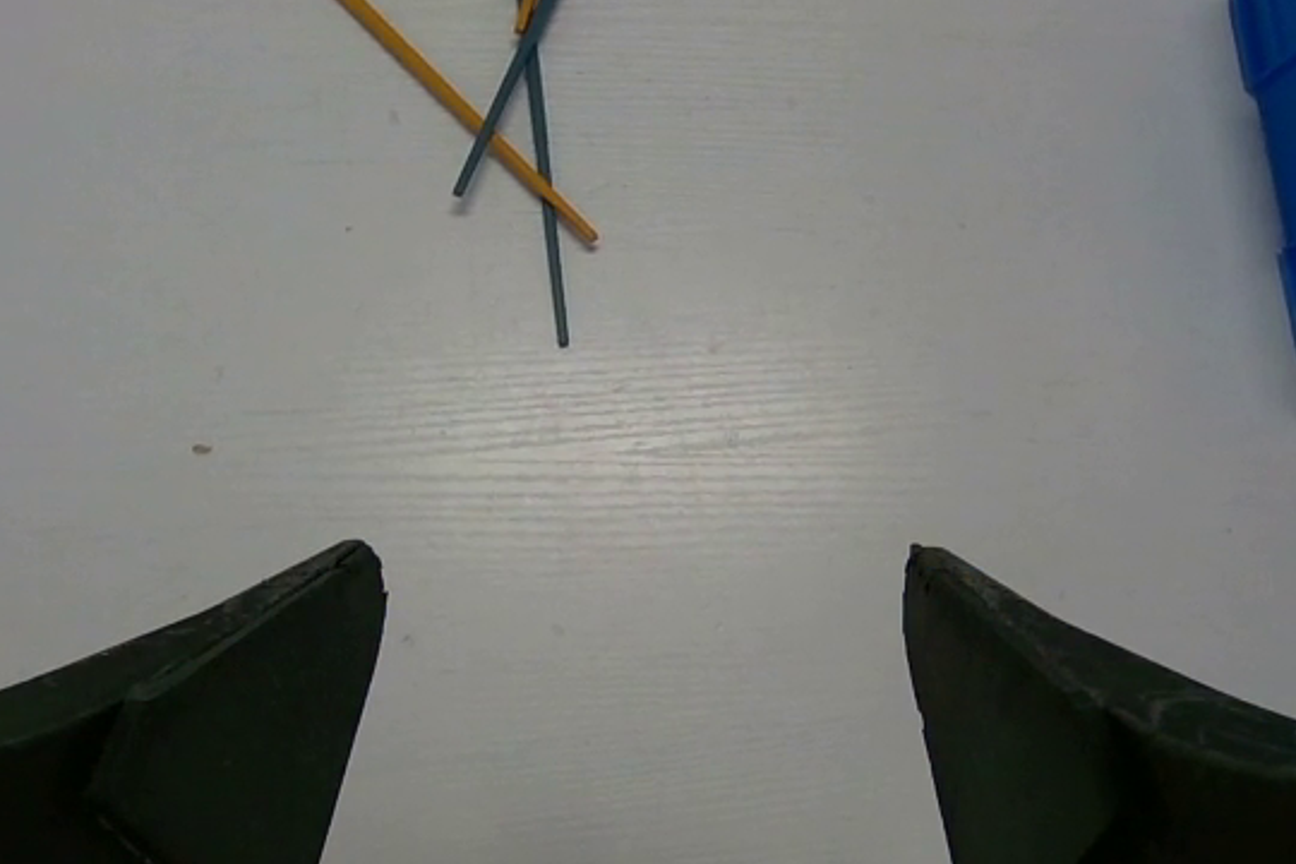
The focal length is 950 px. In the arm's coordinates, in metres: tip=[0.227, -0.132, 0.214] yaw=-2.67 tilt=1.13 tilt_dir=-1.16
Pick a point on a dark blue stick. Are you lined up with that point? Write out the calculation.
Dark blue stick: at (541, 140)
Where the gripper would land, going straight down: (581, 639)
Error right in the image ~ -0.023 m
Error up in the image ~ 0.201 m
Image right, in the arm's axes = (cos(yaw), sin(yaw)) = (cos(-2.67), sin(-2.67)) = (-0.891, -0.454)
Image up, in the arm's axes = (-sin(yaw), cos(yaw)) = (0.454, -0.891)
Move = error right * image right + error up * image up = -0.023 * (-0.891, -0.454) + 0.201 * (0.454, -0.891) = (0.112, -0.169) m
Target = tip + move = (0.227, -0.132) + (0.112, -0.169) = (0.339, -0.301) m
Distance to move = sqrt(0.112**2 + (-0.169)**2) = 0.203 m
Lined up (within 0.02 m)? 0.203 >= 0.02, so no
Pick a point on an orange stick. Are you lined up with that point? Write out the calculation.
Orange stick: at (435, 87)
Where the gripper would land, going straight down: (581, 639)
Error right in the image ~ -0.068 m
Error up in the image ~ 0.220 m
Image right, in the arm's axes = (cos(yaw), sin(yaw)) = (cos(-2.67), sin(-2.67)) = (-0.891, -0.454)
Image up, in the arm's axes = (-sin(yaw), cos(yaw)) = (0.454, -0.891)
Move = error right * image right + error up * image up = -0.068 * (-0.891, -0.454) + 0.220 * (0.454, -0.891) = (0.160, -0.165) m
Target = tip + move = (0.227, -0.132) + (0.160, -0.165) = (0.387, -0.297) m
Distance to move = sqrt(0.160**2 + (-0.165)**2) = 0.230 m
Lined up (within 0.02 m)? 0.230 >= 0.02, so no
